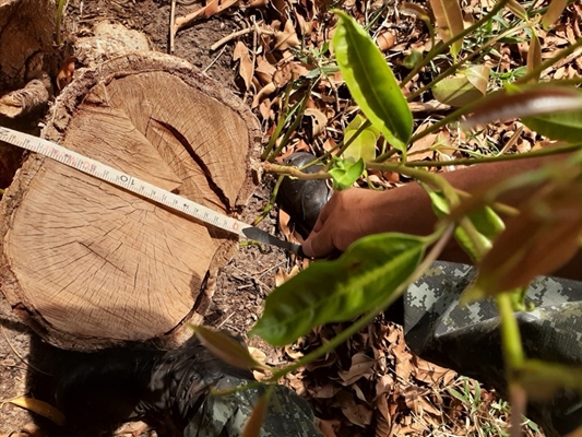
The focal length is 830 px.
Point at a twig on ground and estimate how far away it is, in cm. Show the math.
Pixel: (230, 37)
Opposite edges: (210, 48), (253, 27)
Span in pixels = √((253 − 210)² + (48 − 27)²) = 48 px
Actual span ≈ 7.0 cm
Depth = focal length × actual span ÷ span in pixels = 830 × 7.0 ÷ 48 = 121.0 cm
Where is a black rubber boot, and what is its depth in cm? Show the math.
Pixel: (304, 193)
Opposite edges: (301, 152), (305, 237)
Span in pixels = √((305 − 301)² + (237 − 152)²) = 85 px
Actual span ≈ 12.5 cm
Depth = focal length × actual span ÷ span in pixels = 830 × 12.5 ÷ 85 = 122.1 cm
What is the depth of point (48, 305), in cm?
88.9
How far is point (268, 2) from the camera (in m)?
1.23
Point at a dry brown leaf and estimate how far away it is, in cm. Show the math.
Pixel: (40, 409)
Opposite edges: (12, 399), (64, 418)
Span in pixels = √((64 − 12)² + (418 − 399)²) = 55 px
Actual span ≈ 7.4 cm
Depth = focal length × actual span ÷ span in pixels = 830 × 7.4 ÷ 55 = 111.7 cm
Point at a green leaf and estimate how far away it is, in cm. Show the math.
Pixel: (339, 286)
Opposite edges: (251, 332), (424, 240)
Span in pixels = √((424 − 251)² + (332 − 240)²) = 196 px
Actual span ≈ 14.3 cm
Depth = focal length × actual span ÷ span in pixels = 830 × 14.3 ÷ 196 = 60.6 cm
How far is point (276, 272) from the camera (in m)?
1.22
